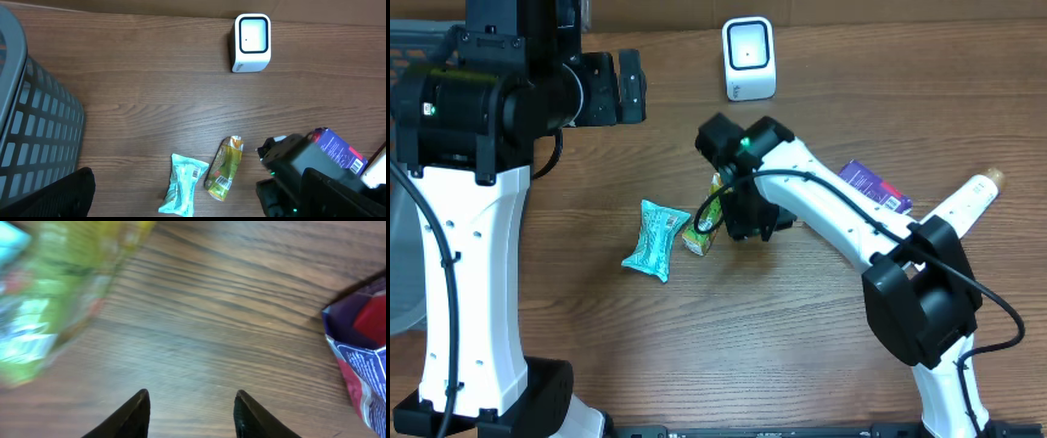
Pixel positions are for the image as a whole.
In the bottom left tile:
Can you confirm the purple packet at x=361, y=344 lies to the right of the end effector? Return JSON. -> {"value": true}
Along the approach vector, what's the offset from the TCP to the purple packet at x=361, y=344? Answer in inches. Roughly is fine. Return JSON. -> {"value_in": 1}
